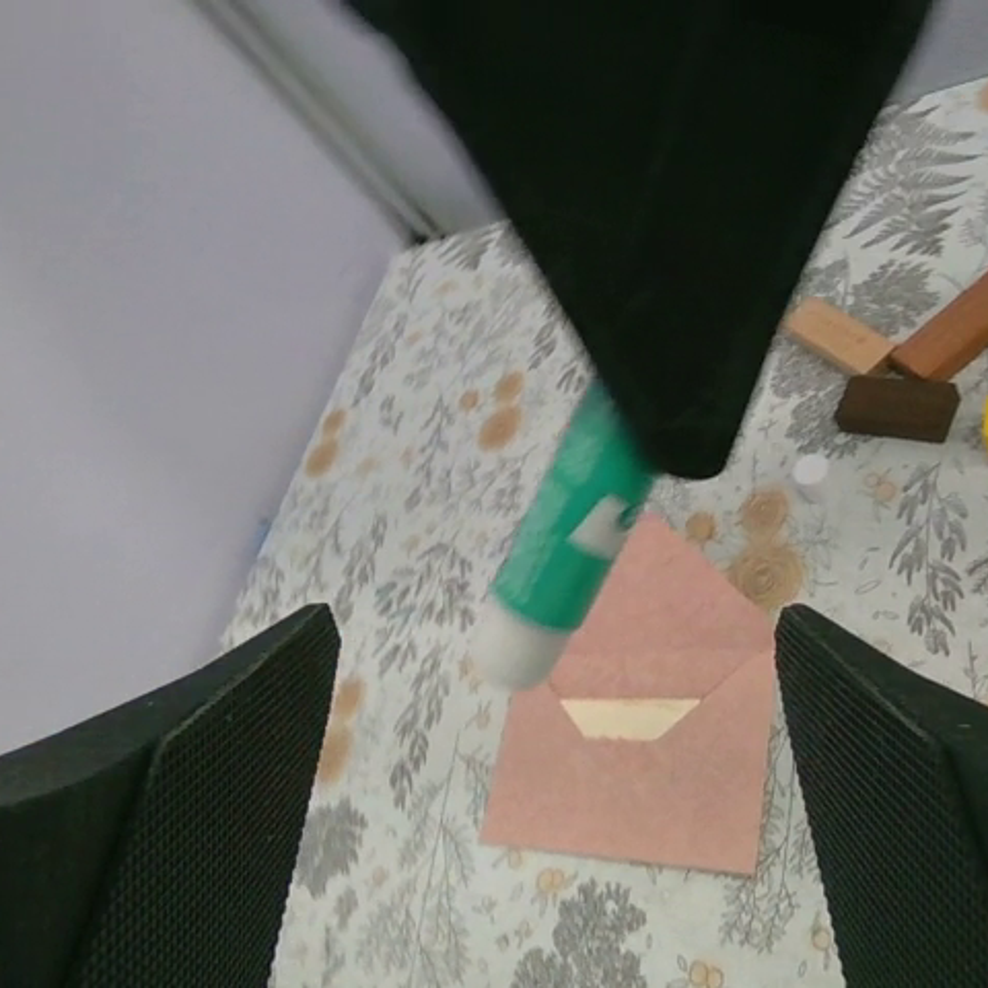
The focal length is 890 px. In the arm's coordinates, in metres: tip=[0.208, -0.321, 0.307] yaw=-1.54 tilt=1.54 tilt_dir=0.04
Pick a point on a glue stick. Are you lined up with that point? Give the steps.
Glue stick: pixel (579, 519)
Where the gripper would land if it went straight down: (955, 944)
Offset right in the image ≈ 0.005 m, ignoring height (the point only appears left of the landing spot because of the viewpoint)
Offset up in the image ≈ 0.016 m
Image right, in the arm's axes = (cos(yaw), sin(yaw)) = (cos(-1.54), sin(-1.54)) = (0.031, -1.000)
Image up, in the arm's axes = (-sin(yaw), cos(yaw)) = (1.000, 0.031)
Move = offset right × image right + offset up × image up = 0.005 × (0.031, -1.000) + 0.016 × (1.000, 0.031) = (0.016, -0.005) m
Goal = tip + move = (0.208, -0.321) + (0.016, -0.005) = (0.224, -0.326) m
Length of the move = √(0.016² + (-0.005)²) = 0.017 m
Lined up (within 0.02 m)? 0.017 < 0.02, so yes
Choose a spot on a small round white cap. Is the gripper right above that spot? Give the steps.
Small round white cap: pixel (517, 649)
Where the gripper would land if it went straight down: (955, 944)
Offset right in the image ≈ -0.017 m
Offset up in the image ≈ 0.005 m
Image right, in the arm's axes = (cos(yaw), sin(yaw)) = (cos(-1.54), sin(-1.54)) = (0.031, -1.000)
Image up, in the arm's axes = (-sin(yaw), cos(yaw)) = (1.000, 0.031)
Move = offset right × image right + offset up × image up = -0.017 × (0.031, -1.000) + 0.005 × (1.000, 0.031) = (0.004, 0.017) m
Goal = tip + move = (0.208, -0.321) + (0.004, 0.017) = (0.212, -0.304) m
Length of the move = √(0.004² + 0.017²) = 0.017 m
Lined up (within 0.02 m)? 0.017 < 0.02, so yes
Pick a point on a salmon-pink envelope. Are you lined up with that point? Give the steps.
Salmon-pink envelope: pixel (626, 781)
Where the gripper would land if it went straight down: (955, 944)
Offset right in the image ≈ -0.141 m
Offset up in the image ≈ 0.093 m
Image right, in the arm's axes = (cos(yaw), sin(yaw)) = (cos(-1.54), sin(-1.54)) = (0.031, -1.000)
Image up, in the arm's axes = (-sin(yaw), cos(yaw)) = (1.000, 0.031)
Move = offset right × image right + offset up × image up = -0.141 × (0.031, -1.000) + 0.093 × (1.000, 0.031) = (0.089, 0.144) m
Goal = tip + move = (0.208, -0.321) + (0.089, 0.144) = (0.297, -0.177) m
Length of the move = √(0.089² + 0.144²) = 0.169 m
Lined up (within 0.02 m)? 0.169 ≥ 0.02, so no
